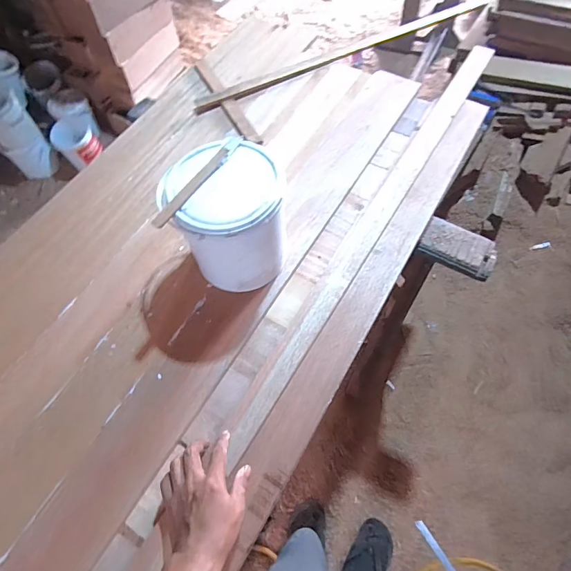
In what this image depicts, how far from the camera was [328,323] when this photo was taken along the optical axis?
2.226 ft

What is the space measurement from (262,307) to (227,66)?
2.219ft

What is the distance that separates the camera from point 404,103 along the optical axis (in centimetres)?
92.2

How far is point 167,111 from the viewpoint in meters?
0.93

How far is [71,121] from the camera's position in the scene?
5.585 ft

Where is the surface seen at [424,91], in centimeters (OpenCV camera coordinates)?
(75.6, -105.3, 209.9)

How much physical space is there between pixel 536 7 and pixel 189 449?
1.94 m

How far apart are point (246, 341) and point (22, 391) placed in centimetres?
37.3

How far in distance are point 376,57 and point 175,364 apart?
218.9 cm

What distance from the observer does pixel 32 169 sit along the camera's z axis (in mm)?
1707

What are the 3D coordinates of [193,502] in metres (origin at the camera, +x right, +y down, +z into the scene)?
(-0.116, 0.275, 0.490)

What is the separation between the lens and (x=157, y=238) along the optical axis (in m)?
0.78

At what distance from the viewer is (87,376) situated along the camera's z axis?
2.133 feet

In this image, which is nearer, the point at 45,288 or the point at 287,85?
the point at 45,288

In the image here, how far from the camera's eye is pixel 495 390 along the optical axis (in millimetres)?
1377

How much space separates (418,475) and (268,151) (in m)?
1.11

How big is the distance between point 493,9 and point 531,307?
1.20 metres

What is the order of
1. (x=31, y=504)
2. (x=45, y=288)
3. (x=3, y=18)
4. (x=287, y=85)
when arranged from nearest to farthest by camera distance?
(x=31, y=504)
(x=45, y=288)
(x=287, y=85)
(x=3, y=18)

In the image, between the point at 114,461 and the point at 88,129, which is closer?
the point at 114,461

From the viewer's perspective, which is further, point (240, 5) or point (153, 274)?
point (240, 5)

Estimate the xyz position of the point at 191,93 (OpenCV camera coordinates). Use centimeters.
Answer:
(-23.1, -47.2, 95.2)

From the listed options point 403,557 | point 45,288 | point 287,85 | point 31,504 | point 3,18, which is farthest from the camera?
point 3,18

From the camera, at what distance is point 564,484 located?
1.20 meters
